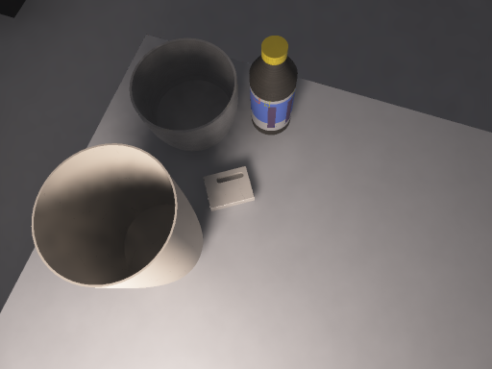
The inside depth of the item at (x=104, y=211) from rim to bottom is 0.20 meters.
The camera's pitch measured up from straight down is 17°.
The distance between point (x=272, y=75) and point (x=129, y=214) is 0.27 meters.
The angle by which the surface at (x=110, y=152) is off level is 90°.
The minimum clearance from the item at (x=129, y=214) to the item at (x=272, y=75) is 0.15 meters.
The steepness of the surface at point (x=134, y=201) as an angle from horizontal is 86°.
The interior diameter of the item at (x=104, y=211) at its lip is 0.13 meters.
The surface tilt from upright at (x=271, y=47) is 90°.
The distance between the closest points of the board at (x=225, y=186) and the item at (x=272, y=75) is 0.06 meters.
